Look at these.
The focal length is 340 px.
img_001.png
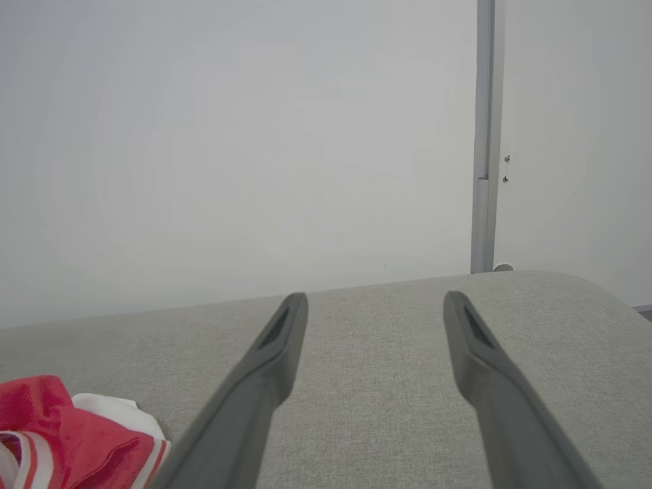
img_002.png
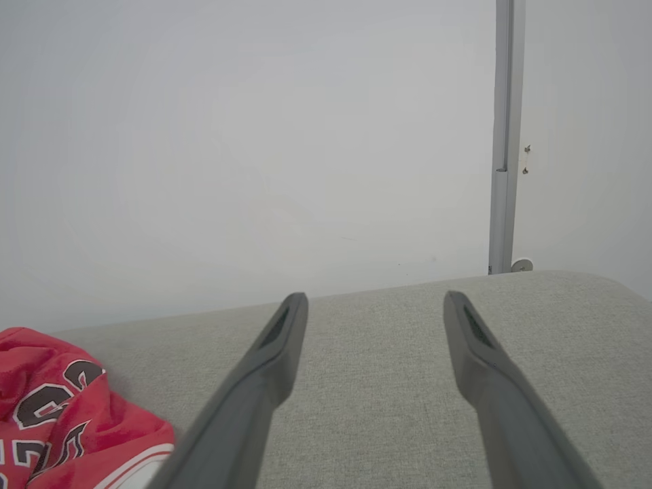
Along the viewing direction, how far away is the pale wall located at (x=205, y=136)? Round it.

~53 cm

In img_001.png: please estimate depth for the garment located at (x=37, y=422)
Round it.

~24 cm

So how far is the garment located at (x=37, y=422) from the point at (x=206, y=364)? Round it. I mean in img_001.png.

~14 cm

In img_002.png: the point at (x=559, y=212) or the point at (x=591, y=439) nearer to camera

The point at (x=591, y=439)

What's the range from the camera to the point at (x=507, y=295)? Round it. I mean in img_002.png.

~39 cm

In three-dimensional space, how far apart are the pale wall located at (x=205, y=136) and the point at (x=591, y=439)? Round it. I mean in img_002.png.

~57 cm

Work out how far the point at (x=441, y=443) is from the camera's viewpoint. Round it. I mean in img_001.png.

~24 cm

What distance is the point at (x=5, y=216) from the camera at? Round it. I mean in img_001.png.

~61 cm

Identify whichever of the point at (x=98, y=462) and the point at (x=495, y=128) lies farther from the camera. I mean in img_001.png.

The point at (x=495, y=128)

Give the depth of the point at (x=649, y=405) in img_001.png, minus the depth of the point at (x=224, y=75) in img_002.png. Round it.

-27 cm

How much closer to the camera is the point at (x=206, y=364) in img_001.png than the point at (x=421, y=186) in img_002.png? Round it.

19 cm

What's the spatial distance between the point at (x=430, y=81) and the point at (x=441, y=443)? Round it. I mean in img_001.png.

~50 cm

